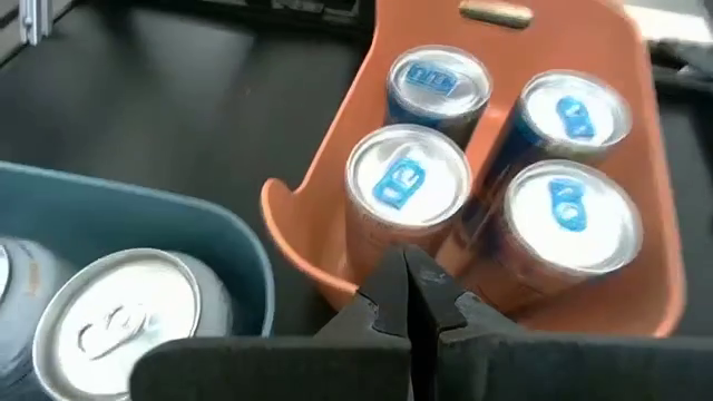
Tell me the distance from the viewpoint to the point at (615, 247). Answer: 0.139 metres.
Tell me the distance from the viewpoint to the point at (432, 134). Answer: 0.165 metres.
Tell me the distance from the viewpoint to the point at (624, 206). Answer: 0.147 metres.
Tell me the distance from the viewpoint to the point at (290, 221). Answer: 0.191 metres.
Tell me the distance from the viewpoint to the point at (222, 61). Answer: 0.399 metres.
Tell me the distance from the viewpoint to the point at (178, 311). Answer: 0.129 metres.
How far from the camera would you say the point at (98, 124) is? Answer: 0.344 metres.
